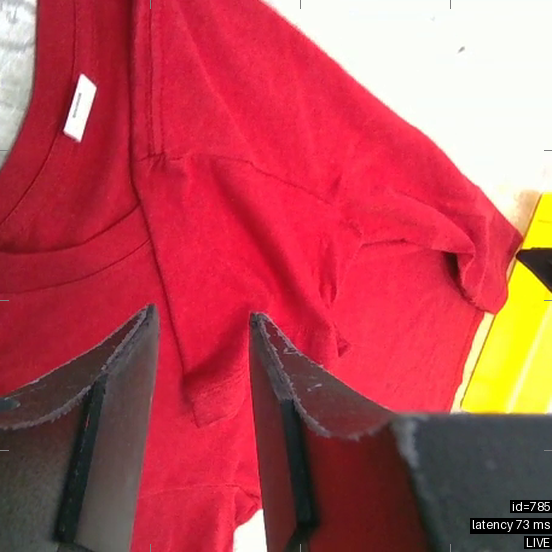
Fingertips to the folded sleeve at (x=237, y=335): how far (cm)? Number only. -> 18.3
